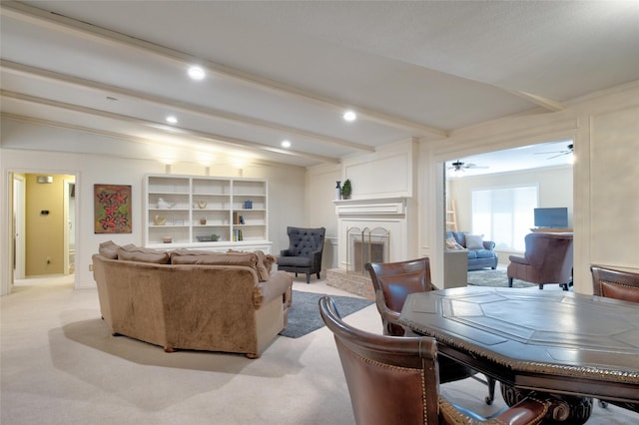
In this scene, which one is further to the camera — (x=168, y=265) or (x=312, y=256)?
(x=312, y=256)

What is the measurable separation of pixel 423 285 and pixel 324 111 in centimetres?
256

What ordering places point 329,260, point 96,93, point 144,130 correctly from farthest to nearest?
point 329,260
point 144,130
point 96,93

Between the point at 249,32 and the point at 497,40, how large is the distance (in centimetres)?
170

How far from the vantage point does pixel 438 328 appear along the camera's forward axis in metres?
1.32

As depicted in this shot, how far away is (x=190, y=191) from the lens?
6344mm

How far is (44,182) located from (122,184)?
218 cm

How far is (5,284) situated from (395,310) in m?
6.26

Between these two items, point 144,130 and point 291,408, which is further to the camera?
point 144,130

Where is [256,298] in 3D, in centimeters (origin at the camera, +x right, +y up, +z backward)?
(-53, -72, -273)

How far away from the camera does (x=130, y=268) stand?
3.04 meters

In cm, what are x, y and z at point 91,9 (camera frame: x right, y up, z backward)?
(-166, 148, -238)

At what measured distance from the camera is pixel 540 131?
3.46 metres

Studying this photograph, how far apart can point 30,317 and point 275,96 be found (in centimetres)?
395

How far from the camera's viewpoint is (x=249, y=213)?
718 cm

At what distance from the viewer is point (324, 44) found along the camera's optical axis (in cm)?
246

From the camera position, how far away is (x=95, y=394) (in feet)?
7.29

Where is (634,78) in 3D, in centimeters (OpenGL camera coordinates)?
(258, 110, -268)

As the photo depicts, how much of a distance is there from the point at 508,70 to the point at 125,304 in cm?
388

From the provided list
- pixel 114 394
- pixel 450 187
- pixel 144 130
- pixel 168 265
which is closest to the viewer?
pixel 114 394

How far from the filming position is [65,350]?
9.68ft

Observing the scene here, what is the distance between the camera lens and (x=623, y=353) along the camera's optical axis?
1.05 metres

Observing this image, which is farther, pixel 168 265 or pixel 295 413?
pixel 168 265
